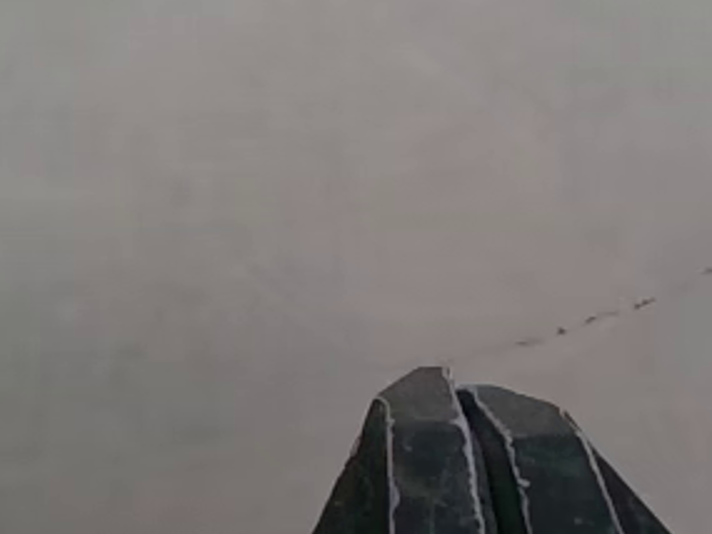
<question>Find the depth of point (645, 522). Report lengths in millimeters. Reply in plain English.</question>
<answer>Roughly 68 mm.</answer>
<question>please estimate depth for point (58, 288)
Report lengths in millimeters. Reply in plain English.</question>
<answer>It's about 123 mm away.</answer>
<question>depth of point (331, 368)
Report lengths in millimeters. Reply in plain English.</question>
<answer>121 mm from the camera.</answer>
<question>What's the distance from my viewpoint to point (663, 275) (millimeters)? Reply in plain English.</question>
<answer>Around 124 mm.</answer>
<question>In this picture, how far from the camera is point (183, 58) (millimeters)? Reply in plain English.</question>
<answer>Estimated at 135 mm.</answer>
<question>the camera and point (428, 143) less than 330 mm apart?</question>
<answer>Yes.</answer>
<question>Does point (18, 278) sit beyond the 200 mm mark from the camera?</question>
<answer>No.</answer>
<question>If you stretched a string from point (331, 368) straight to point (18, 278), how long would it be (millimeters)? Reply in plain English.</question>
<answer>I'd say 41 mm.</answer>
